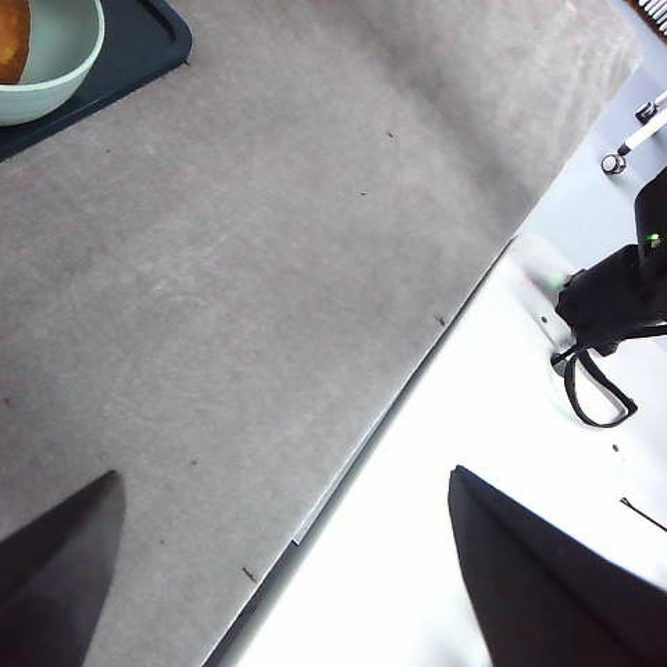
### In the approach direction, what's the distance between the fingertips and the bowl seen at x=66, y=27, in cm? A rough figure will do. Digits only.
29

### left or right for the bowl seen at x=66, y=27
left

